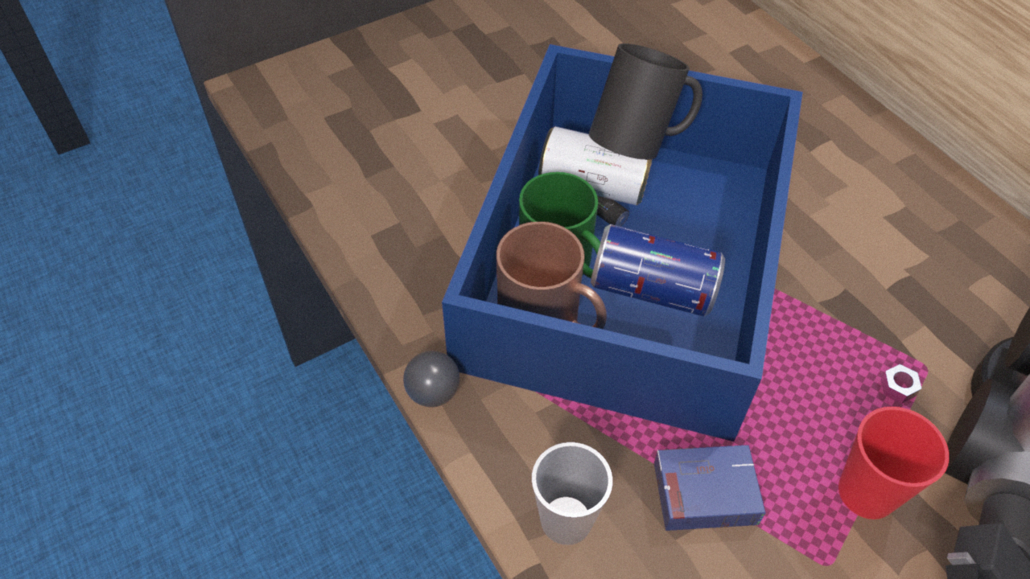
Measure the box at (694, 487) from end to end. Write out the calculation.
True span ~ 9.3 cm
Endpoints: (658, 490), (758, 484)
Apparent span = sqrt((758 - 658)**2 + (490 - 484)**2) = 100 px
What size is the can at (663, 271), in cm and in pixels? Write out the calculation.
True span ~ 12.1 cm
Endpoints: (597, 254), (719, 286)
Apparent span = sqrt((719 - 597)**2 + (286 - 254)**2) = 126 px
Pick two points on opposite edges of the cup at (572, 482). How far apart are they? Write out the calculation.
True span ~ 8.8 cm
Endpoints: (564, 443), (584, 538)
Apparent span = sqrt((584 - 564)**2 + (538 - 443)**2) = 97 px
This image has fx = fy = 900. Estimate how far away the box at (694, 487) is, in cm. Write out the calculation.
Depth = focal length * true span / apparent span = 900 * 9.3 / 100 = 83.7 cm
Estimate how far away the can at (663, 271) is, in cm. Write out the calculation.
Depth = focal length * true span / apparent span = 900 * 12.1 / 126 = 86.4 cm
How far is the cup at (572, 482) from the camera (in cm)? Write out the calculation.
Depth = focal length * true span / apparent span = 900 * 8.8 / 97 = 81.6 cm
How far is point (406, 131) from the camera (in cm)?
116.1
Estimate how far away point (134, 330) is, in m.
1.833
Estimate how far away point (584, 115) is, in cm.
113.5
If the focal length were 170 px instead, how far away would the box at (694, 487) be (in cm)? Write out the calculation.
Depth = focal length * true span / apparent span = 170 * 9.3 / 100 = 15.8 cm
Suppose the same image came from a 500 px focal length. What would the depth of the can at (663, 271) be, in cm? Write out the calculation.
Depth = focal length * true span / apparent span = 500 * 12.1 / 126 = 48.0 cm
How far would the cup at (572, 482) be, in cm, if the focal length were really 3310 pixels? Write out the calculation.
Depth = focal length * true span / apparent span = 3310 * 8.8 / 97 = 300.3 cm
